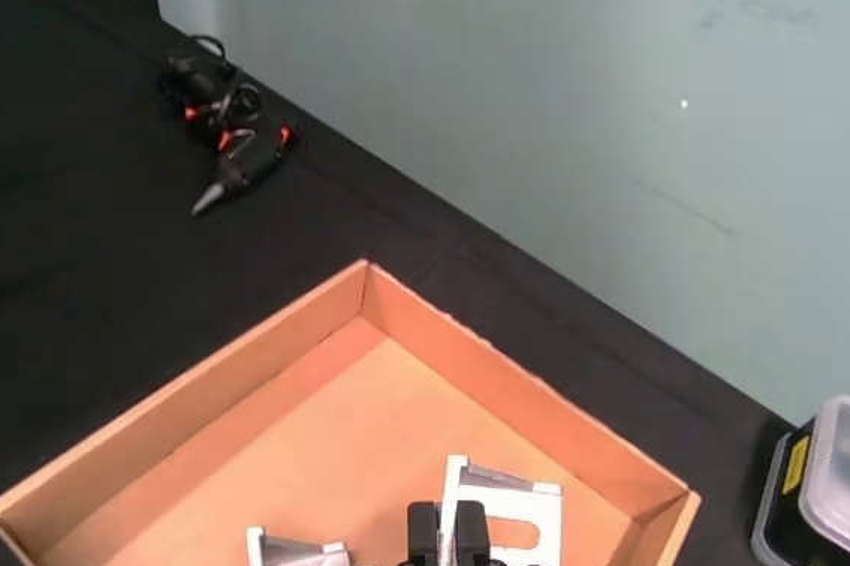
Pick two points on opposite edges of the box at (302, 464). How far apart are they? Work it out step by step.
Actual span ≈ 24.7 cm
Endpoints: (35, 474), (638, 452)
Span in the image = √((638 − 35)² + (474 − 452)²) = 603 px
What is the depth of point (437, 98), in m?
0.735
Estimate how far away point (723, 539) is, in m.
0.289
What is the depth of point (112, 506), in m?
0.244
